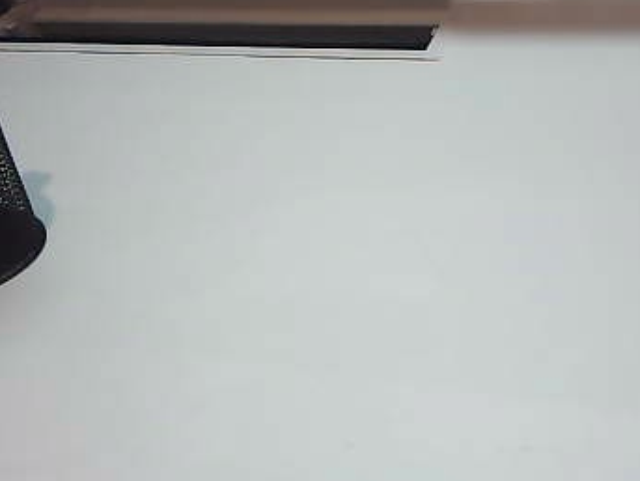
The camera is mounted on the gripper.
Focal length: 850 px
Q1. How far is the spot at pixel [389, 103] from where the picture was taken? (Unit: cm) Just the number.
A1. 52.8

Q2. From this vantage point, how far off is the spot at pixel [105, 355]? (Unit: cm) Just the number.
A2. 34.8

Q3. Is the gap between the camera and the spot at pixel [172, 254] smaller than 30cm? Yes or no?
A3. no

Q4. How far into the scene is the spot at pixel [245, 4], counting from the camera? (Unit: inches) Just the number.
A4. 28.2

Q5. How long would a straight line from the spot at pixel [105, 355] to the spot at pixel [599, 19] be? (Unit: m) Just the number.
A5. 0.446

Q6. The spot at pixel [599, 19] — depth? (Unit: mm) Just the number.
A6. 615

